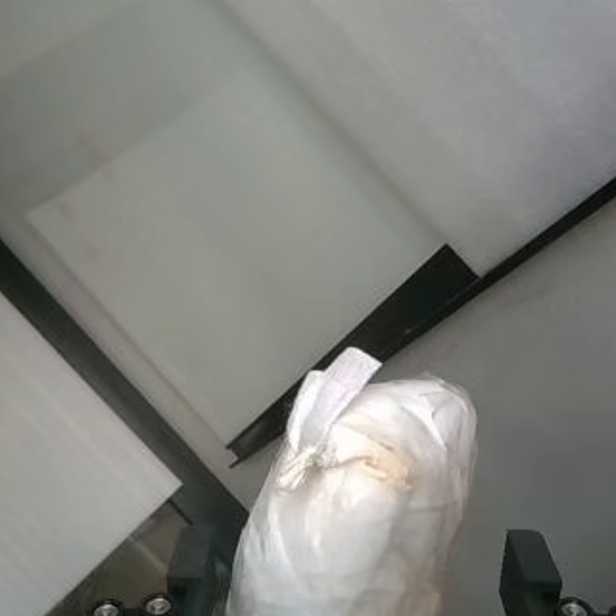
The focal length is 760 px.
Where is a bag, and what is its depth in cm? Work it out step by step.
Position in the image: (350, 522)
Endpoints: (255, 504), (450, 552)
Apparent size = sqrt((450 - 255)^2 + (552 - 504)^2) = 201 px
Real size ≈ 4.1 cm
Distance = focal length * real size / apparent size = 760 * 4.1 / 201 = 15.5 cm
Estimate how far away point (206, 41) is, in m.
0.84
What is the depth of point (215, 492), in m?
2.48
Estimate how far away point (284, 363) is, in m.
1.34
